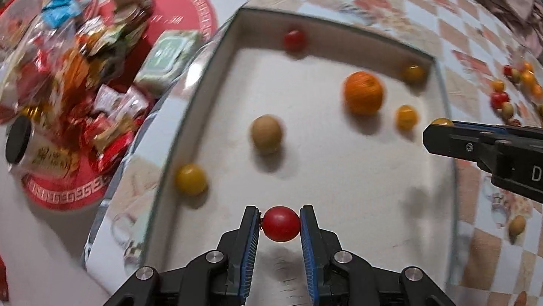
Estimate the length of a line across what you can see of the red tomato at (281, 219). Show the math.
Physical size ≈ 1.9 cm
Edge pixels: (278, 242), (284, 206)
Size in pixels = √((284 − 278)² + (242 − 206)²) = 36 px
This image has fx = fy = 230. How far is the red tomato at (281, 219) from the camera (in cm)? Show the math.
Distance from the camera = focal length × physical size ÷ size in pixels = 230 × 1.9 ÷ 36 = 12.1 cm
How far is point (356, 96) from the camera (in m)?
0.169
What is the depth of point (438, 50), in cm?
23.8
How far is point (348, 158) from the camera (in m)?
0.175
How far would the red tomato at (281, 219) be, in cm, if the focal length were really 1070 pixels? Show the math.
Distance from the camera = focal length × physical size ÷ size in pixels = 1070 × 1.9 ÷ 36 = 56.5 cm
